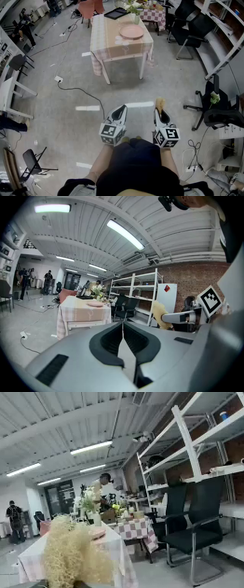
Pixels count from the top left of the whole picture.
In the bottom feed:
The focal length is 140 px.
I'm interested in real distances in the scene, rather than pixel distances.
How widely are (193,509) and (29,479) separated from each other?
4.67m

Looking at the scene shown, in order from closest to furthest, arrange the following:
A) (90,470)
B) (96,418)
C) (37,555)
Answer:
(37,555)
(96,418)
(90,470)

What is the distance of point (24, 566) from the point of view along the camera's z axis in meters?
0.56

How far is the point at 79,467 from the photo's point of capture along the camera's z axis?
4.78 m

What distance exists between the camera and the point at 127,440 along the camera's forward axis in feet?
16.13

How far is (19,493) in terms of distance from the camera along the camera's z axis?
3.81 m

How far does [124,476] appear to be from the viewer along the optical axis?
5.75 metres

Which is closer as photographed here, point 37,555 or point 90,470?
point 37,555

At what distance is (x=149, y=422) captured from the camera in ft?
13.24

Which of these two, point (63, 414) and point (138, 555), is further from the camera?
point (63, 414)

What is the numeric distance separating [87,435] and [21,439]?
185.4 cm

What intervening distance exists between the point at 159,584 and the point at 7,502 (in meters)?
4.74

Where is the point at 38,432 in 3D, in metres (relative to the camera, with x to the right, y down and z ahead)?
(-1.623, -1.280, 2.537)

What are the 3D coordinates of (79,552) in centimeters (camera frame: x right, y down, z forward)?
(-3.0, 4.8, 9.8)

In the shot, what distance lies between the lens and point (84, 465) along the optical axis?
4869mm

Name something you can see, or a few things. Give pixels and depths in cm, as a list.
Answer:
- straw-coloured sponge (69,555): 9.3 cm

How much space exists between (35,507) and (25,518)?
54.4 centimetres

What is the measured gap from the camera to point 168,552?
1730 millimetres
